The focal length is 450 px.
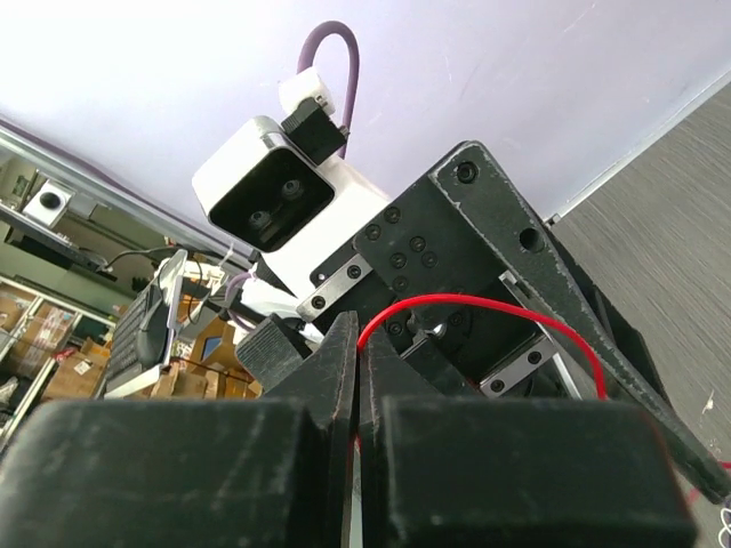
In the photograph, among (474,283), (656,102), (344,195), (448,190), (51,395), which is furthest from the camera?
(51,395)

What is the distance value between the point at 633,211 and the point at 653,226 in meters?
0.039

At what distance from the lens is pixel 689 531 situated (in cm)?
3.0

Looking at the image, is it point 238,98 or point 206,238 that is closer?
point 238,98

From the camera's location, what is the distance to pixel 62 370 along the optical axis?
3306 millimetres

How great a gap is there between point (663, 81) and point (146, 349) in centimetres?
79.5

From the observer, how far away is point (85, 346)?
140.48 inches

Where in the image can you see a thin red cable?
[490,304]

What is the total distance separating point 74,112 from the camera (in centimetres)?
57.3

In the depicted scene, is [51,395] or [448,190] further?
[51,395]

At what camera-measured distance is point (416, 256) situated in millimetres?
169

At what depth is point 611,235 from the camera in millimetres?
560

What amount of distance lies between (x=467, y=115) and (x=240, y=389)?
8.448 ft

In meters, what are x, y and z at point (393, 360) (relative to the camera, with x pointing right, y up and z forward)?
(0.006, -0.020, 0.103)

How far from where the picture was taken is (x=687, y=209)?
1.631 feet

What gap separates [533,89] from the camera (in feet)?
1.955

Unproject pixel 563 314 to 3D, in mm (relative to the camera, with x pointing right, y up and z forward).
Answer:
(59, -12, 134)

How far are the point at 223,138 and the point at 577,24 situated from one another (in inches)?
18.71
